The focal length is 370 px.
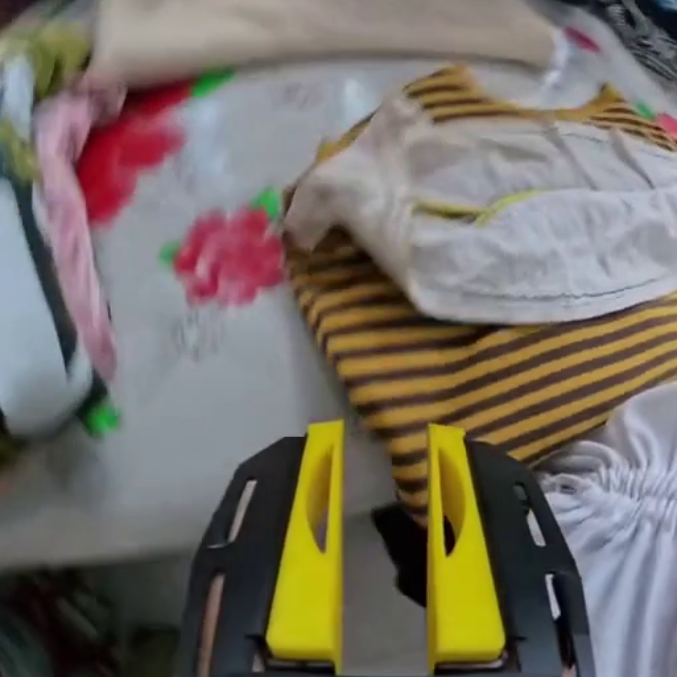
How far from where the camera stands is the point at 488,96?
30.4cm

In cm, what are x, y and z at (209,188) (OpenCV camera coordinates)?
(-9.8, -11.5, 26.8)

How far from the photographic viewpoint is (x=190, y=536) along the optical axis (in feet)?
0.69

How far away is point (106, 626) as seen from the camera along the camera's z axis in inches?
28.56

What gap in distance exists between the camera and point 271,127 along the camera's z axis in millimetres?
289

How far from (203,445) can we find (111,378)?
7.7cm

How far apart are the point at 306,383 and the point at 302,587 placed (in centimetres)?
16.3

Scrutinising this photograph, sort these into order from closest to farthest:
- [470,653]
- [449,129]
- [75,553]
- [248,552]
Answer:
[470,653] < [248,552] < [75,553] < [449,129]

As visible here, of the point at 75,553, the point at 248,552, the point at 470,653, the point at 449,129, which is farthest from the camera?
the point at 449,129

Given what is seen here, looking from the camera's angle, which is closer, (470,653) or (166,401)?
(470,653)

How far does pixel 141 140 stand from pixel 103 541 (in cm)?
30.6

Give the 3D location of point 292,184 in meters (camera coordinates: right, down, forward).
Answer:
(-0.036, -0.116, 0.274)

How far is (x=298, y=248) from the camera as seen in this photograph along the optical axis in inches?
9.91

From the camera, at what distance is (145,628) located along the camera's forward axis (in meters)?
0.77

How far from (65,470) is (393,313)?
0.24m

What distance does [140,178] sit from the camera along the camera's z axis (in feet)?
0.88

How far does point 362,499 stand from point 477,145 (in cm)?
28.2

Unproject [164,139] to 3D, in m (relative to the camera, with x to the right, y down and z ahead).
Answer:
(-0.146, -0.170, 0.278)

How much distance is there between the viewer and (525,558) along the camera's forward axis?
0.207 feet

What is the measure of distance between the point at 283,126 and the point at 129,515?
1.007 ft

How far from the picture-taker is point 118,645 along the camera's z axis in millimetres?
724

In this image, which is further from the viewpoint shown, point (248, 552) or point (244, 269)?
point (244, 269)

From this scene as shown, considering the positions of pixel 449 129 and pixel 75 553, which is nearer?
pixel 75 553
